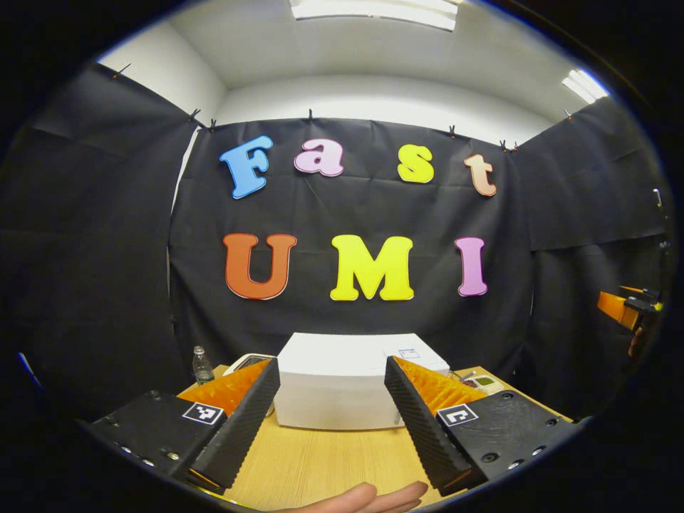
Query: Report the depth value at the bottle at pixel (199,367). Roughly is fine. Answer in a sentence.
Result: Its depth is about 0.46 metres.
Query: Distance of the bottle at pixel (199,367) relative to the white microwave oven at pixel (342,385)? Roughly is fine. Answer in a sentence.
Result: It's about 0.40 metres.
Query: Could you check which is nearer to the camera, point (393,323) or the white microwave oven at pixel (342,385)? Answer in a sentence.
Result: The white microwave oven at pixel (342,385) is nearer.
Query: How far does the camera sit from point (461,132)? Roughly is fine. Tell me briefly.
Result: 1.03 metres, roughly.
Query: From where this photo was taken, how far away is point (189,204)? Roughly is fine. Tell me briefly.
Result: Around 0.80 metres.
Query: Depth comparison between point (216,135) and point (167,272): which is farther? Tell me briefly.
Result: Looks like point (216,135).
